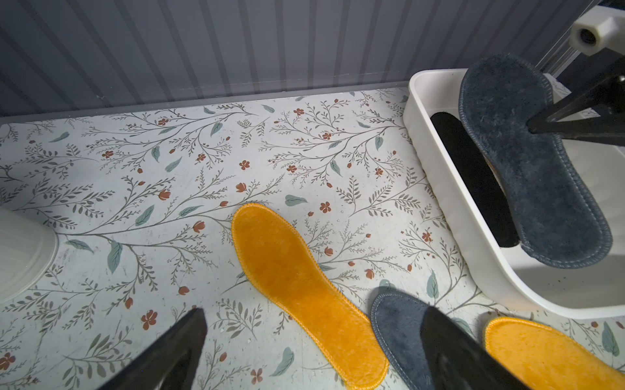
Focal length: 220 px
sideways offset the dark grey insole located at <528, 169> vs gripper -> 24.0 cm to the right, approximately.
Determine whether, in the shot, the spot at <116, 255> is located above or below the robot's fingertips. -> The spot at <116, 255> appears above the robot's fingertips in the shot.
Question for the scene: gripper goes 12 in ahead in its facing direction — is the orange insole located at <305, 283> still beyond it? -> no
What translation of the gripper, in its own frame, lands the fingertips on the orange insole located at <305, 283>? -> It's 0.9 cm to the left, 11.4 cm down and 12.2 cm forward in the gripper's frame.
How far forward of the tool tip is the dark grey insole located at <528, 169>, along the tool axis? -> 16.7 cm or so.
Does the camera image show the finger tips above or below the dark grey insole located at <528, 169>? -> In the camera image, the finger tips are below the dark grey insole located at <528, 169>.
